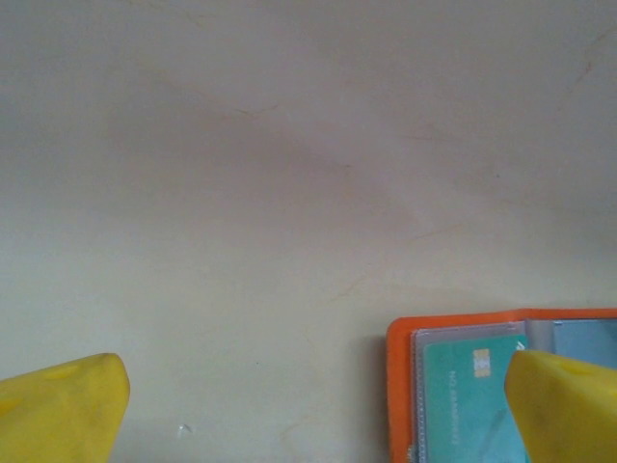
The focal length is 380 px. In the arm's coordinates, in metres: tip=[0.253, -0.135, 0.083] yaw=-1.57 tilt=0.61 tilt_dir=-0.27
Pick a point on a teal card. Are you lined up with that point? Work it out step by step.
Teal card: at (469, 422)
Going straight down, the gripper lands at: (285, 334)
Offset right in the image: about 0.072 m
Offset up in the image: about -0.034 m
Image right, in the arm's axes = (cos(yaw), sin(yaw)) = (cos(-1.57), sin(-1.57)) = (0.001, -1.000)
Image up, in the arm's axes = (-sin(yaw), cos(yaw)) = (1.000, 0.001)
Move = offset right * image right + offset up * image up = 0.072 * (0.001, -1.000) + (-0.034) * (1.000, 0.001) = (-0.034, -0.072) m
New position = tip + move = (0.253, -0.135) + (-0.034, -0.072) = (0.219, -0.207) m
Length of the move = sqrt((-0.034)^2 + (-0.072)^2) = 0.080 m
Lined up (within 0.02 m)? 0.080 >= 0.02, so no
